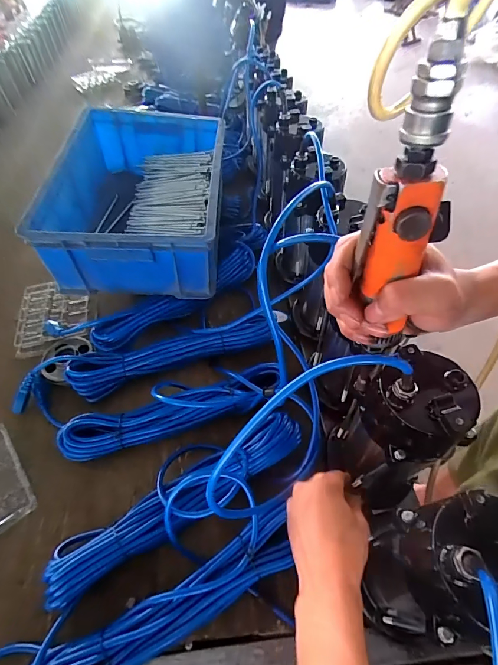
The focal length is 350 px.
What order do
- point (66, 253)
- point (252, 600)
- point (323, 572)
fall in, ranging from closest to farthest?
1. point (323, 572)
2. point (252, 600)
3. point (66, 253)

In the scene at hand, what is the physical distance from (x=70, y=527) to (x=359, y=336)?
0.462 m

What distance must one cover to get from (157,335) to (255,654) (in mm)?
452

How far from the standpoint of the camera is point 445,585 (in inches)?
8.94

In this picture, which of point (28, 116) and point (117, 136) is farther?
point (28, 116)

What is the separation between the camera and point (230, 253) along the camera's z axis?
0.711m

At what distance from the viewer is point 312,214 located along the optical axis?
1.872 feet

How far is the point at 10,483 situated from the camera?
1.666 ft

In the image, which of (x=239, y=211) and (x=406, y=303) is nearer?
(x=406, y=303)

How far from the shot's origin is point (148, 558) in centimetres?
43.9

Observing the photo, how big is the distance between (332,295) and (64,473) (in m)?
0.472

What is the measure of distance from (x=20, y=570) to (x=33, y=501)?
80 millimetres

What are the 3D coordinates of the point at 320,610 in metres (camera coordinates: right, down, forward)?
(0.054, 0.208, 0.260)

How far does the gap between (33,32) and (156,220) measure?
1.895 m

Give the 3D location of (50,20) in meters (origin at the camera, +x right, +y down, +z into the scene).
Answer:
(-1.085, -1.701, 1.901)

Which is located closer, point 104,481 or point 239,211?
point 104,481

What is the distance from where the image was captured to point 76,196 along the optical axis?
2.212 feet

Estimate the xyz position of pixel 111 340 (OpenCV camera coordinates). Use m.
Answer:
(-0.234, 0.014, 0.590)

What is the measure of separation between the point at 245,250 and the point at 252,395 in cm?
32.9

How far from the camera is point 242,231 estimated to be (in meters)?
0.750

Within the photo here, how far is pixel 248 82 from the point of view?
0.869 m

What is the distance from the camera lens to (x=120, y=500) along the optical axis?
19.42 inches

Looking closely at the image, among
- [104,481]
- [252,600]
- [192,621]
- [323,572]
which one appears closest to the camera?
[323,572]
